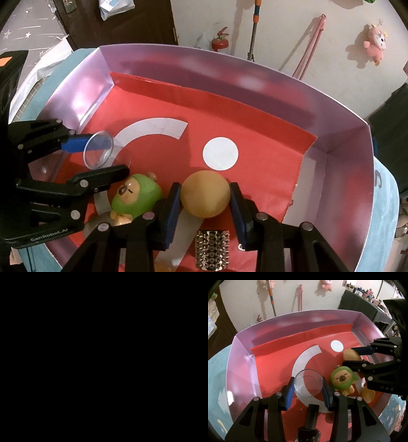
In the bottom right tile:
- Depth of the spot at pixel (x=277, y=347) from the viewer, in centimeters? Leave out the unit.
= 14.3
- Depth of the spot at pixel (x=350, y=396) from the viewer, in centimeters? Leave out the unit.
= 10.9
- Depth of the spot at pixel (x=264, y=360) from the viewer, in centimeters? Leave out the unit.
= 13.8
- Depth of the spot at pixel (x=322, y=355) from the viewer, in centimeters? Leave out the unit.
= 15.3
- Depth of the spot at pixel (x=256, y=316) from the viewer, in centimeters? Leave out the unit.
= 79.8
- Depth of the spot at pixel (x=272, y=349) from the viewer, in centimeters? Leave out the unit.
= 14.1
